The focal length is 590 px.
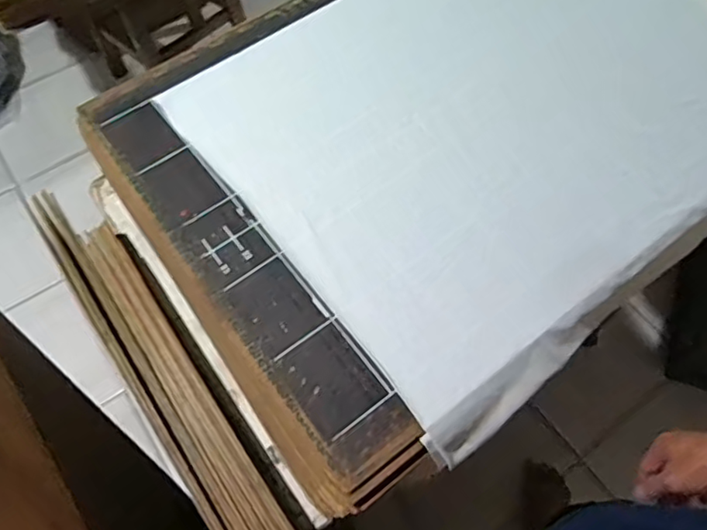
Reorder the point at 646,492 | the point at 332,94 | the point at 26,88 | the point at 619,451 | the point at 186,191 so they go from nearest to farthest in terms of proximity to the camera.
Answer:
the point at 646,492 < the point at 186,191 < the point at 332,94 < the point at 619,451 < the point at 26,88

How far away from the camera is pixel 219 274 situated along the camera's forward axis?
65.6 cm

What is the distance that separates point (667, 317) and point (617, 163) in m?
1.00

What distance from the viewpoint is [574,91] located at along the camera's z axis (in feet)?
2.46

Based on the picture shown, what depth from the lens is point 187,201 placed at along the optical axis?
0.70 m

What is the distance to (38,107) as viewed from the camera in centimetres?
205.1

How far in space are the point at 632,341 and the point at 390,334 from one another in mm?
1234

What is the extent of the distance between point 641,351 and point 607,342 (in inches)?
3.55

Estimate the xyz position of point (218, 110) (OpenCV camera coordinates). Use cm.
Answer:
(-17.3, -20.0, 77.3)

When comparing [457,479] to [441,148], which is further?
[457,479]

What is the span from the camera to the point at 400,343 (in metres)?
0.61

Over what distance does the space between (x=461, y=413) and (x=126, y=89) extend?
58.9 cm

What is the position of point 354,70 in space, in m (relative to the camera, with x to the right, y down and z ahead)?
(0.002, -0.264, 0.803)

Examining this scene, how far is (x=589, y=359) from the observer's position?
1.67 m

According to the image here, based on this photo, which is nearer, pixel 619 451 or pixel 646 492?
pixel 646 492

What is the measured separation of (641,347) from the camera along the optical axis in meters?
1.59

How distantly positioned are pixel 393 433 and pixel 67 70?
2.03 meters

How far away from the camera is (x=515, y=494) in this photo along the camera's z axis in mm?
1320

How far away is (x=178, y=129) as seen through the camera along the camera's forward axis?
754 millimetres

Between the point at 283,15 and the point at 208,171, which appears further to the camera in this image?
the point at 283,15

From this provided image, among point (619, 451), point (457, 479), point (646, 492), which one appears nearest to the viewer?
point (646, 492)

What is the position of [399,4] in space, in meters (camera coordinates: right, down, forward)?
(0.067, -0.378, 0.851)

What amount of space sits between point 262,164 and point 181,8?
59.39 inches
